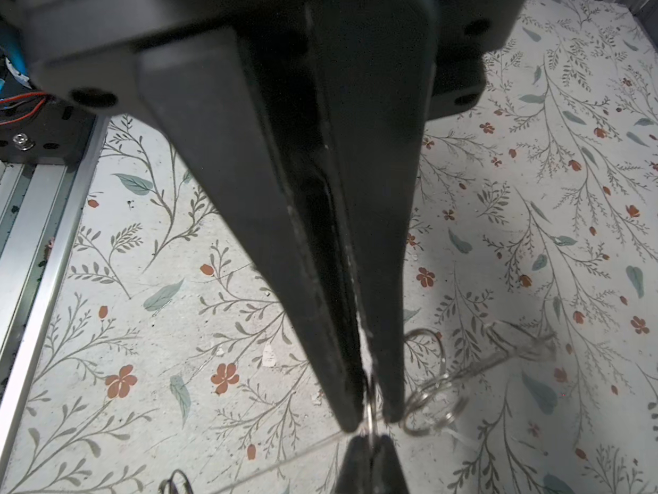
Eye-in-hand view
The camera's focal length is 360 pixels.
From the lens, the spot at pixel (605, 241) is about 0.33 m away.
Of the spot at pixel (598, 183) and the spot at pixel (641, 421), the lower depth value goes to the spot at pixel (641, 421).
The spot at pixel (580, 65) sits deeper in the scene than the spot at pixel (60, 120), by 0.13 m.
